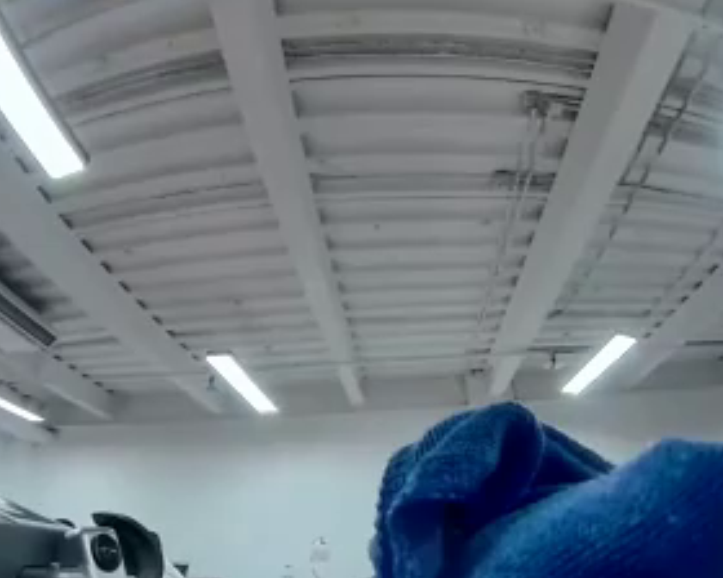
nearer the camera? the point at column 187, row 269 or the point at column 404, row 424
Answer in a sentence. Answer: Between the point at column 187, row 269 and the point at column 404, row 424, the one closer to the camera is the point at column 187, row 269.
How far do you reckon the point at column 241, row 383 is from the point at column 187, row 269? Round it. Answer in a sentence. Answer: The Euclidean distance from the point at column 241, row 383 to the point at column 187, row 269 measures 0.9 metres.
From where this photo was taken, how far away is the point at column 241, row 383? Round it. Answer in a sentence. Answer: The depth at the point at column 241, row 383 is 3.0 metres.
Estimate the true distance between the point at column 484, row 359 and the point at column 448, row 150. Round it. Answer in a sentence. Answer: As the crow flies, the point at column 484, row 359 to the point at column 448, row 150 is 2.4 metres.
